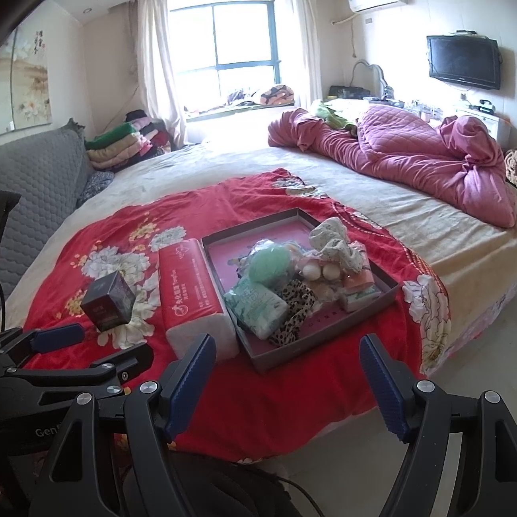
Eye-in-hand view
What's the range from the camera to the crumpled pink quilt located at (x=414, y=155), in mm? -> 715
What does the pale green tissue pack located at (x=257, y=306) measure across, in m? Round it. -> 0.05
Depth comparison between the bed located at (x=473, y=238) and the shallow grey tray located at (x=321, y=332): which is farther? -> bed
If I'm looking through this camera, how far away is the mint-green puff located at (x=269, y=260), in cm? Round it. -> 30
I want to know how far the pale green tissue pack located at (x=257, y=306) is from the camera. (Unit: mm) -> 284
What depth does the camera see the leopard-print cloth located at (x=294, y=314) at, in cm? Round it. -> 29
